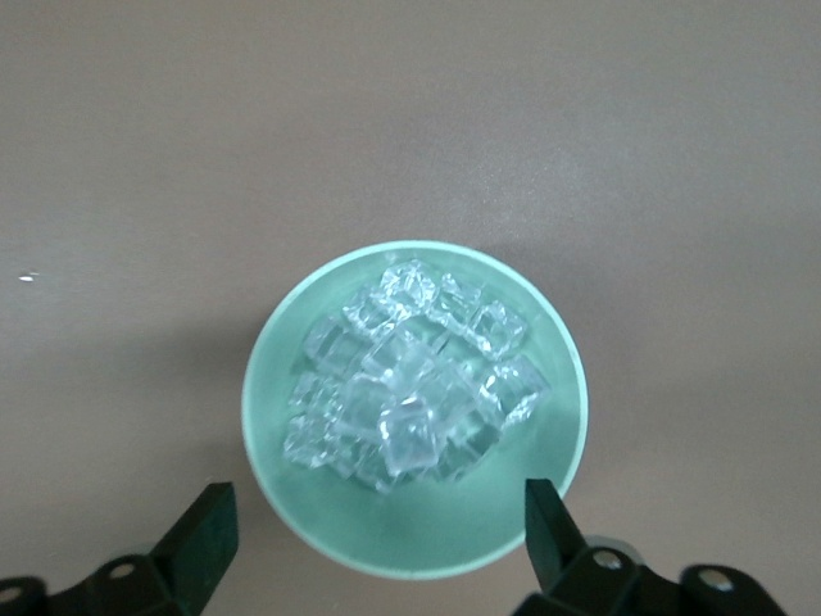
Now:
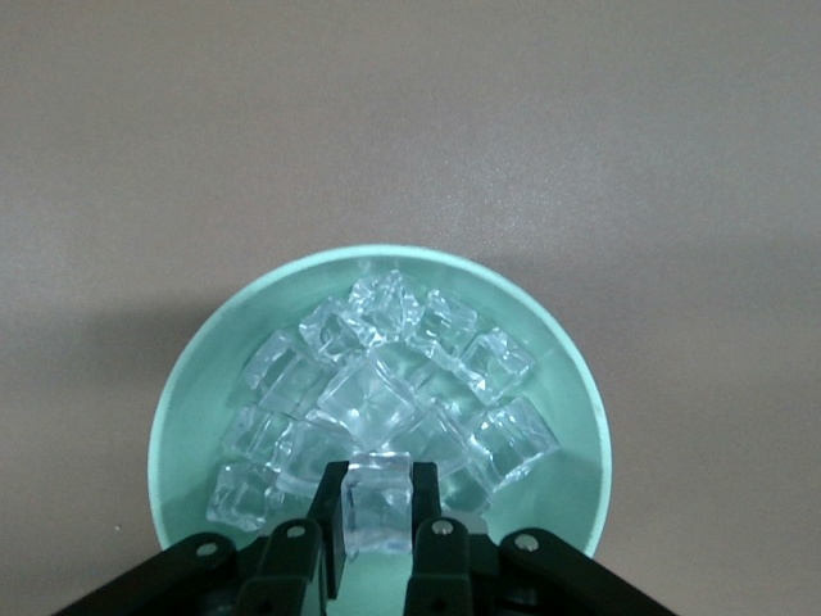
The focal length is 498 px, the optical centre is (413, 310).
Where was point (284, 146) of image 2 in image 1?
[321, 169]
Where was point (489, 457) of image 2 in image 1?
[497, 402]
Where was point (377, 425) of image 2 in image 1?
[407, 379]
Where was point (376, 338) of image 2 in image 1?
[403, 313]
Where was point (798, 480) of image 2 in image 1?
[761, 415]
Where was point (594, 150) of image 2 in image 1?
[570, 153]
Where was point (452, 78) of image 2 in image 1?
[451, 105]
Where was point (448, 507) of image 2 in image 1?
[468, 446]
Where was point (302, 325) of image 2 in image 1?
[345, 307]
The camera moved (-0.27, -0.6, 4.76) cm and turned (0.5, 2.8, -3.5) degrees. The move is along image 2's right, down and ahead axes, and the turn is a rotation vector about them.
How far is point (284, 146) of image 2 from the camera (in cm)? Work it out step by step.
Same point in image 1: (321, 169)
Lens distortion: small
Corrected for the turn = (321, 169) rotated by (-0.5, -2.8, 3.5) degrees = (305, 166)
Disparity in x = 305 - 284 = 21 px
Pixels from centre = 305 - 413 = -108 px
Depth = (focal length · move right - pixels from centre · move ahead) / disparity = (498 · (-0.27) - (-108) · 4.76) / 21 = (-134.46 - (-514.08)) / 21 = 379.62 / 21 = 18.1 cm
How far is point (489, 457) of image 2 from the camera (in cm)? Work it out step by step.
Same point in image 1: (497, 402)
Lens distortion: small
Corrected for the turn = (497, 402) rotated by (-0.5, -2.8, 3.5) degrees = (466, 410)
Disparity in y = 410 - 457 = -47 px
Pixels from centre = 410 - 310 = 100 px
Depth = (focal length · move down - pixels from centre · move ahead) / disparity = (498 · (-0.6) - 100 · 4.76) / (-47) = (-298.8 - 476) / (-47) = -774.8 / (-47) = 16.5 cm
